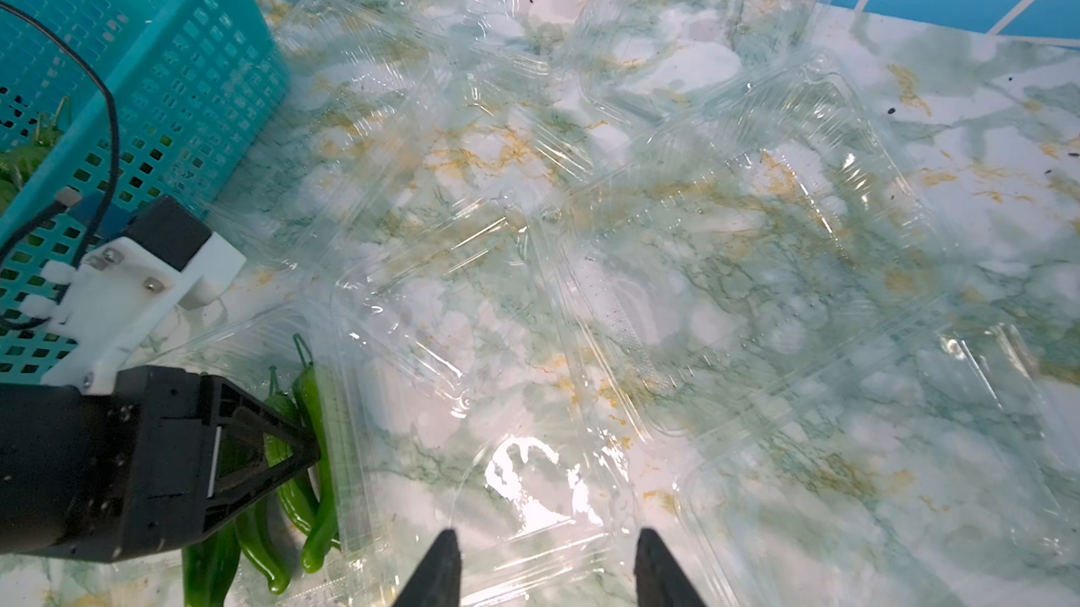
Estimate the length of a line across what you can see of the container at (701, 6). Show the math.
True size ≈ 16.8 cm
Edges: (577, 27), (811, 27)
Apparent size = 811 − 577 = 234 px
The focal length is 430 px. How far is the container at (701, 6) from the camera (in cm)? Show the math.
Depth = focal length × true size ÷ apparent size = 430 × 16.8 ÷ 234 = 30.9 cm
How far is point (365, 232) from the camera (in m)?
0.31
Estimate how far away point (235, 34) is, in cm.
29.9
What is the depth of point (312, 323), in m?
0.30
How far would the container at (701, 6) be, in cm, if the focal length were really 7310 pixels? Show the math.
Depth = focal length × true size ÷ apparent size = 7310 × 16.8 ÷ 234 = 524.8 cm
